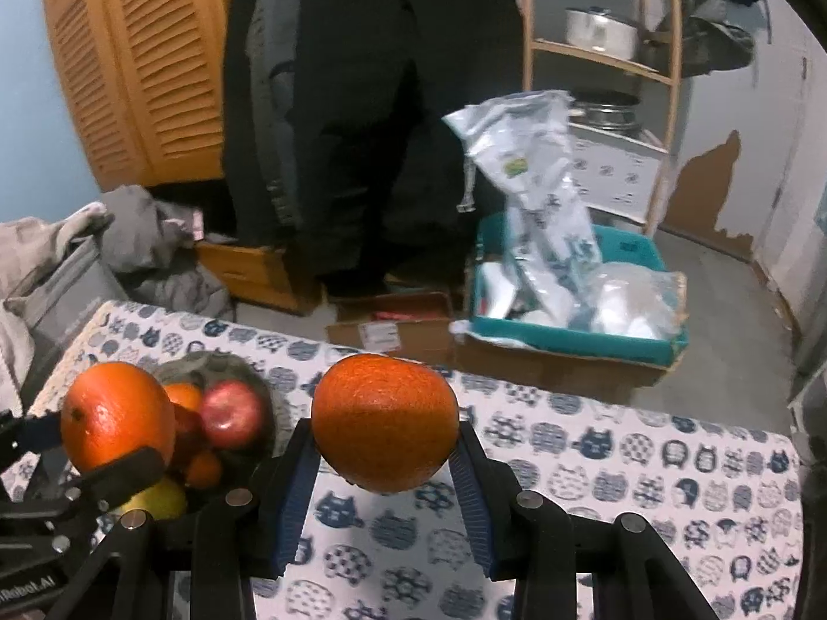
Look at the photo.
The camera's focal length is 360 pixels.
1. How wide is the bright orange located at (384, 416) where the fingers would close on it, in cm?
4.4 cm
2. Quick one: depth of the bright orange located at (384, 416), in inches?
3.9 in
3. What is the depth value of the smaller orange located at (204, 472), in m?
0.315 m
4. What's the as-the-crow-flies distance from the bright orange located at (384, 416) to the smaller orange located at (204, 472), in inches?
11.9 in
